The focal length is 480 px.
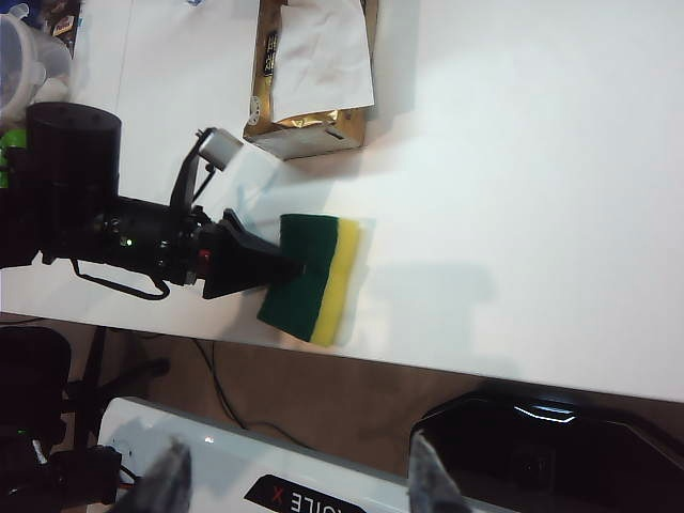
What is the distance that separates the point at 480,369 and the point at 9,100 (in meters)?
0.852

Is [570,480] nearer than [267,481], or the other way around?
[267,481]

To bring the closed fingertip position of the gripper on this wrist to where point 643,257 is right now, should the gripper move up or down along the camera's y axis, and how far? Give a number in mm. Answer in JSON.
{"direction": "up", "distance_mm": 36}

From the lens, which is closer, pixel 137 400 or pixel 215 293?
pixel 215 293

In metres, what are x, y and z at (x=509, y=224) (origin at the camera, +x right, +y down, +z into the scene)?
(0.108, -0.020, 0.328)

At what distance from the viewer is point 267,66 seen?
404mm

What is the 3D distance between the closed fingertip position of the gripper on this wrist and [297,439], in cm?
139.5

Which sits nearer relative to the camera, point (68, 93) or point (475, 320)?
point (475, 320)

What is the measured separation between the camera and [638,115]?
11.39 inches

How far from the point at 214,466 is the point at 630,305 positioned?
0.387 m

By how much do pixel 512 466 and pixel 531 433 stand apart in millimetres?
72

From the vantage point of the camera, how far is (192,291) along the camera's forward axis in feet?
1.744

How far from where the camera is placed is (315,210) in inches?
17.25

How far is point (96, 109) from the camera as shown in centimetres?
36.3

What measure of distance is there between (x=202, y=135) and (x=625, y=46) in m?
0.288

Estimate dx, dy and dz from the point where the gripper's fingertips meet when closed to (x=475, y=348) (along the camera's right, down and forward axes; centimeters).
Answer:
(9.5, 2.7, 23.3)

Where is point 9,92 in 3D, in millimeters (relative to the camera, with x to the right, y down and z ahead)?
(-548, -263, 785)

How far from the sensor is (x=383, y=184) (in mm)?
396

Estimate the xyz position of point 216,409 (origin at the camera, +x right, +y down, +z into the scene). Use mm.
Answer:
(-440, 517, 1627)

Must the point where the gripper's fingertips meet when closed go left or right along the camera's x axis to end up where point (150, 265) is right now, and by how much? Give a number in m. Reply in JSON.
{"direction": "left", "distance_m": 0.142}

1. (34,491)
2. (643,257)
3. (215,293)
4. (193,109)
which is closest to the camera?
(643,257)

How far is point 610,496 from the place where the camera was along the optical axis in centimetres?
79.6

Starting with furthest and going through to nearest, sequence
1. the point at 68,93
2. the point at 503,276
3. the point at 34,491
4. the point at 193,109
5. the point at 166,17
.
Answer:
the point at 68,93
the point at 166,17
the point at 193,109
the point at 34,491
the point at 503,276

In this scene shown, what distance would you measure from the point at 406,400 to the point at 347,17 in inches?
39.54

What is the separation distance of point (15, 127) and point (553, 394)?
3.535ft

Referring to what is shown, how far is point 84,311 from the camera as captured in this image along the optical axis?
2.212 ft

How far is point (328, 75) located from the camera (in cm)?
37.9
